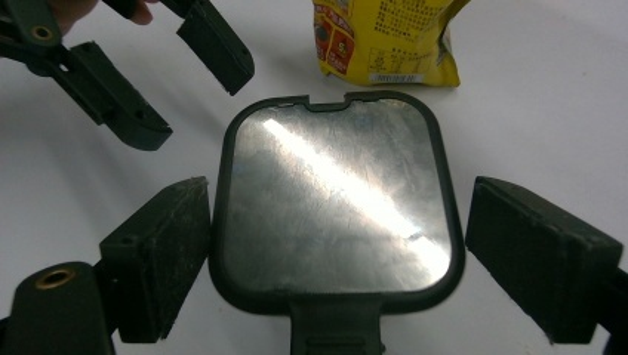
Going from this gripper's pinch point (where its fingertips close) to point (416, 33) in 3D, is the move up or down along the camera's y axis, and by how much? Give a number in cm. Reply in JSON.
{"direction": "up", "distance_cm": 8.1}

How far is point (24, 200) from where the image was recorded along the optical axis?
0.211 m

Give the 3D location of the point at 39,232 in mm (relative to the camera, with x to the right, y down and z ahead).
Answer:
(-171, 35, 199)

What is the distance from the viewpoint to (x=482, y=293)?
0.529ft

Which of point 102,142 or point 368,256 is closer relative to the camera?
point 368,256

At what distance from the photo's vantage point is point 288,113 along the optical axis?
9.5cm

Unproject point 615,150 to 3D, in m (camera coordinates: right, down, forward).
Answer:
(0.180, -0.016, 0.190)

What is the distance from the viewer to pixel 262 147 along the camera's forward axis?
0.300ft

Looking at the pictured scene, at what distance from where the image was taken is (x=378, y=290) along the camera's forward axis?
0.238ft

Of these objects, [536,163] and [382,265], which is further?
[536,163]

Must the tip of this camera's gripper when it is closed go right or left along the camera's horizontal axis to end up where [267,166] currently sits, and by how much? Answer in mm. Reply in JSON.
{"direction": "left", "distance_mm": 21}

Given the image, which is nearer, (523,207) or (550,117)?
(523,207)

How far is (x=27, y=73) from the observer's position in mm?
266

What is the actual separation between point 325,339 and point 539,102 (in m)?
0.221

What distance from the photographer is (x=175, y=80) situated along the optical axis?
0.248 metres

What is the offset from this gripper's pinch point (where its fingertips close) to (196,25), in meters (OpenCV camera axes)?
(-0.064, -0.078, 0.038)

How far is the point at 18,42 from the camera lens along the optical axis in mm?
103

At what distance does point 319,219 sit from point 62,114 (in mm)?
250

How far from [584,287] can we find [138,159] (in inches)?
9.23

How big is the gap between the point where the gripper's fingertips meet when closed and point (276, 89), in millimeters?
146

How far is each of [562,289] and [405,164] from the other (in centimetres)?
4.2

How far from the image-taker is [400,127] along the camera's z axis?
0.089 meters

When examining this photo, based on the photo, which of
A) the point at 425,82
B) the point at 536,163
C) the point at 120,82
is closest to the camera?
the point at 120,82

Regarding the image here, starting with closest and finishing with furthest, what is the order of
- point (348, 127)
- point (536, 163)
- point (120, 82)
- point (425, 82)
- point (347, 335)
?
point (347, 335)
point (348, 127)
point (120, 82)
point (536, 163)
point (425, 82)

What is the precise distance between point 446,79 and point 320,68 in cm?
8.6

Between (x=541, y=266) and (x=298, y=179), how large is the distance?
59 mm

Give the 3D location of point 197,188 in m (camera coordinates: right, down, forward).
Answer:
(-0.029, 0.003, 0.082)
